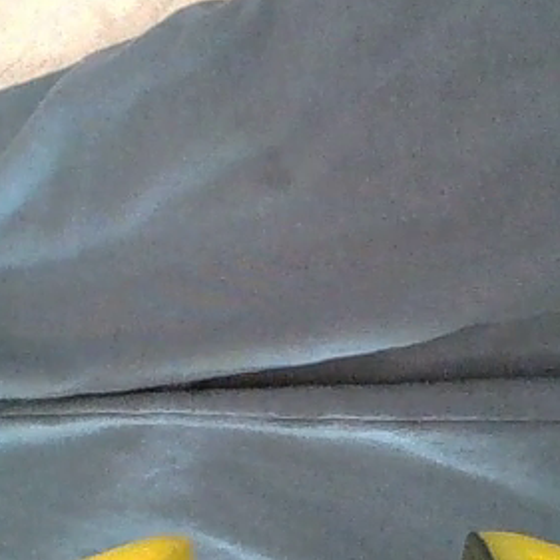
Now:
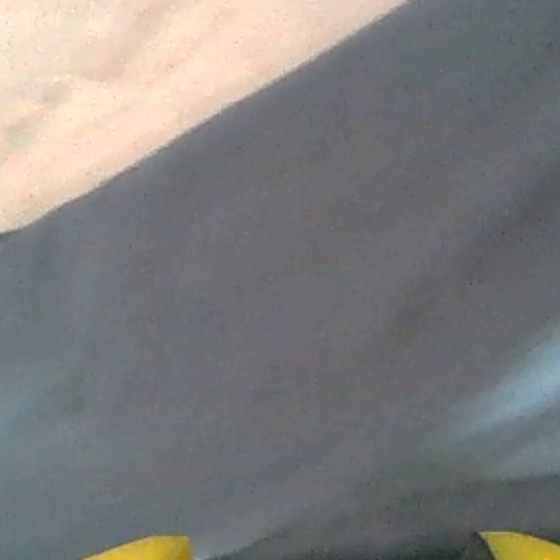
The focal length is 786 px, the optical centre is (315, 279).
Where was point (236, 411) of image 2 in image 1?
[461, 209]
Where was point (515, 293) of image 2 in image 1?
out of view
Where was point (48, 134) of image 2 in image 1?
out of view
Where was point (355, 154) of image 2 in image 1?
out of view
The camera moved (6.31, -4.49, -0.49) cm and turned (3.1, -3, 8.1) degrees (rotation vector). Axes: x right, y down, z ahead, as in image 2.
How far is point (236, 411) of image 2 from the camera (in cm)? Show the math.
Same point in image 1: (461, 209)
Lens distortion: small
Corrected for the turn = (461, 209) rotated by (-3.1, 3, -8.1) degrees = (495, 228)
Disparity in x = 495 - 236 = 259 px
Pixels from centre = 495 - 315 = 180 px
Depth = (focal length * move right - pixels from centre * move ahead) / disparity = (786 * 6.31 - 180 * (-0.49)) / 259 = (4959.66 - (-88.2)) / 259 = 5047.86 / 259 = 19.5 cm
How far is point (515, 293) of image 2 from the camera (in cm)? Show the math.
Same point in image 1: out of view, so can't triangulate
Depth by eye: about 15.4 cm
